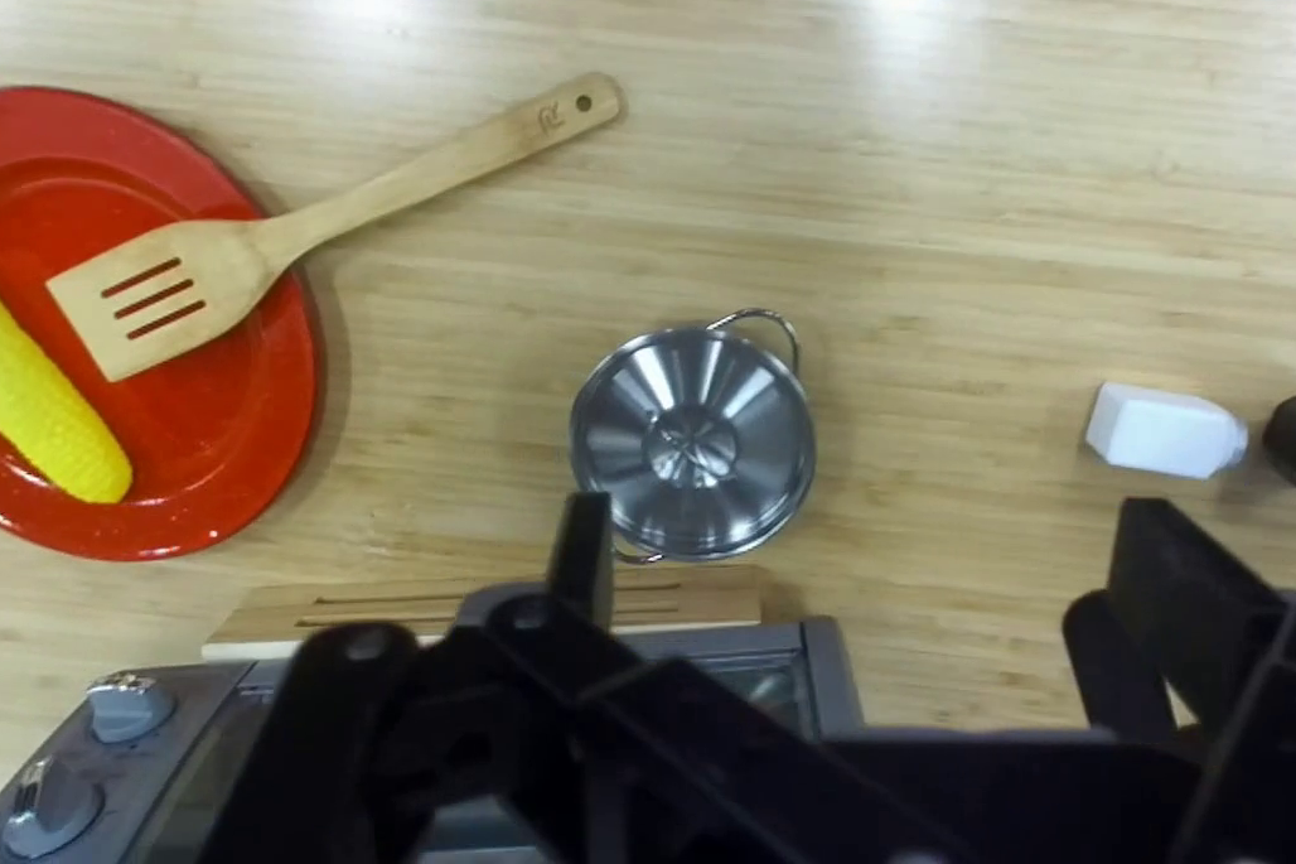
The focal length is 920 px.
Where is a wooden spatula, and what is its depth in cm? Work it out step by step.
Pixel: (156, 294)
Opposite edges: (77, 331), (617, 91)
Apparent size = sqrt((617 - 77)^2 + (331 - 91)^2) = 591 px
True size ≈ 29.7 cm
Distance from the camera = focal length * true size / apparent size = 920 * 29.7 / 591 = 46.2 cm
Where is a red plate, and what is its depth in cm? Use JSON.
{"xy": [38, 172], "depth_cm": 47.0}
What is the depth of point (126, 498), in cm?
52.5
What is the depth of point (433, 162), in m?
0.448
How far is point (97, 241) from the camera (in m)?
0.484
